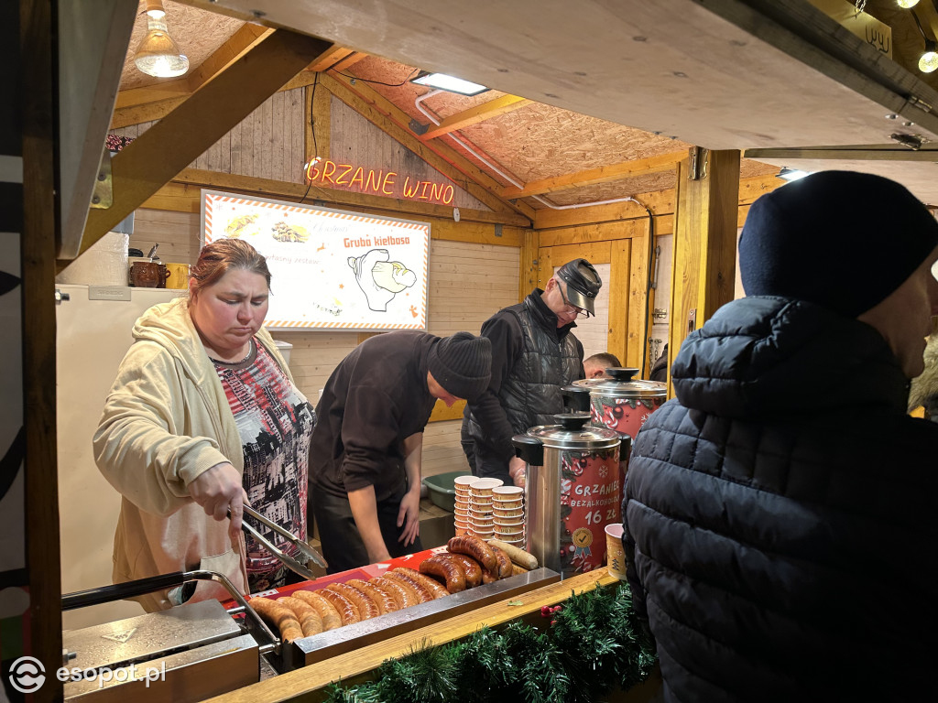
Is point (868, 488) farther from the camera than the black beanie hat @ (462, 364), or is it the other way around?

Probably the black beanie hat @ (462, 364).

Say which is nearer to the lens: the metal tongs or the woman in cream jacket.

The metal tongs is closer.

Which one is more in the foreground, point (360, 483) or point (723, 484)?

Point (723, 484) is closer to the camera.

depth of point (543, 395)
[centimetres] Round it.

Close to 331 centimetres.

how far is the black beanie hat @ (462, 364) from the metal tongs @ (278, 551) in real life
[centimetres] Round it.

Approximately 104 centimetres.

